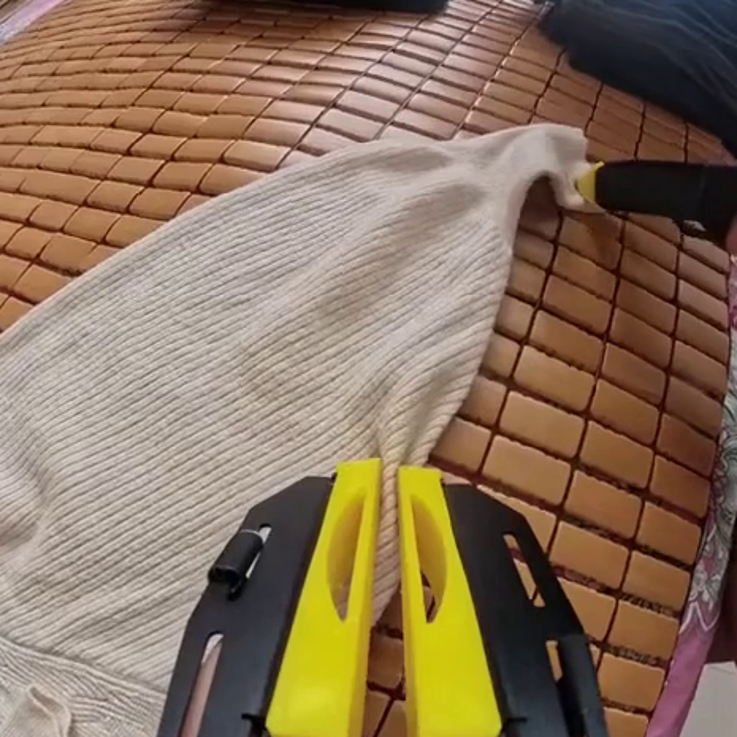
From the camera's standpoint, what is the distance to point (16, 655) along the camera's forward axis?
0.146 m

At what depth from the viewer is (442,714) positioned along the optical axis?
0.054m

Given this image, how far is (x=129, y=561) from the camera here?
163 mm

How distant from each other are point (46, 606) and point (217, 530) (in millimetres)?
93

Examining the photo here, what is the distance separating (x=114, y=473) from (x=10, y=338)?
132 mm

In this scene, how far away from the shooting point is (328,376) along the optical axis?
207 mm

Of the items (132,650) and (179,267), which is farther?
(179,267)

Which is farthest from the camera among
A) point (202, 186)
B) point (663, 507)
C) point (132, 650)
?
point (202, 186)

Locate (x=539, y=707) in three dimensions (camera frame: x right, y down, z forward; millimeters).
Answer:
(27, 52, 53)

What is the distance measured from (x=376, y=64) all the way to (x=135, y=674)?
0.441m

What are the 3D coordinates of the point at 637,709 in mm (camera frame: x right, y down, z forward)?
(135, 163, 152)

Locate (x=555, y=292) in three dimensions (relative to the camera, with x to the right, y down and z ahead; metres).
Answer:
(0.106, -0.047, 0.245)

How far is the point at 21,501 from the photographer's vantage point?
17.1 cm

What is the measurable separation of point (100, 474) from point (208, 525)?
58mm

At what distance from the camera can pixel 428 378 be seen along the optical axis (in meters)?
0.201

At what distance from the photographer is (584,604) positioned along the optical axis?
0.174 m

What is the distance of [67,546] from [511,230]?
0.916 feet

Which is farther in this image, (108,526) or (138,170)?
(138,170)

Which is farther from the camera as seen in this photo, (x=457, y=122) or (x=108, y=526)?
(x=457, y=122)

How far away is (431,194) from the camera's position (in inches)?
9.95

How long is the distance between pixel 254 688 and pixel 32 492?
18.2 centimetres

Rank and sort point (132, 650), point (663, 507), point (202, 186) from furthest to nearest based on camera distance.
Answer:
point (202, 186) > point (663, 507) > point (132, 650)

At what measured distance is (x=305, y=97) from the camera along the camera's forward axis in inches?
12.52
